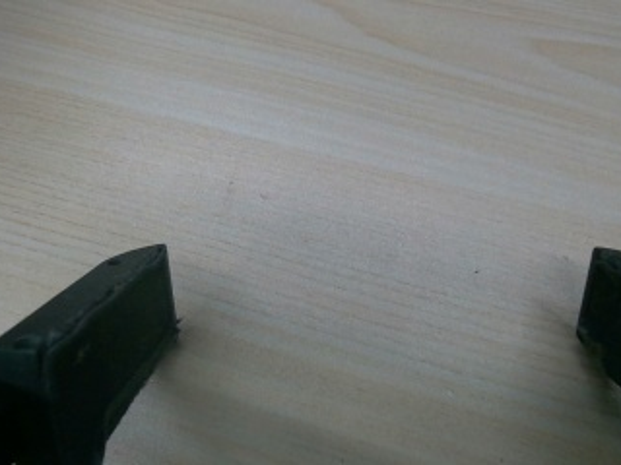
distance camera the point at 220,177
12.0 centimeters
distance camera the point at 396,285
10.3 centimeters
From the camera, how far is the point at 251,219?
11.3 centimeters
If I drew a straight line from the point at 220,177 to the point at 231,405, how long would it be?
6.0 centimeters
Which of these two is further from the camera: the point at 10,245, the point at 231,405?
the point at 10,245
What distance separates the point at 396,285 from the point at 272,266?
3.1 centimeters
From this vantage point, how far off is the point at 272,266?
10.7 centimeters
